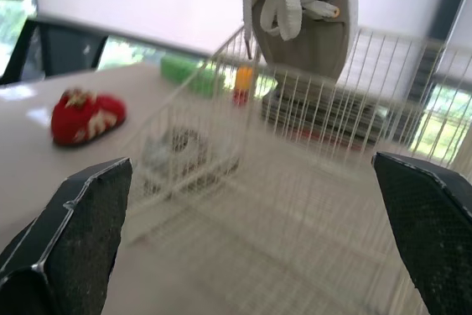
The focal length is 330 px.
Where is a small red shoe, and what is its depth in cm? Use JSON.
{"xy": [85, 116], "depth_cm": 46.4}
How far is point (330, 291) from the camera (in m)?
0.30
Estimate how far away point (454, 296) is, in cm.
6.5
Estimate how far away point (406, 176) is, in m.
0.08
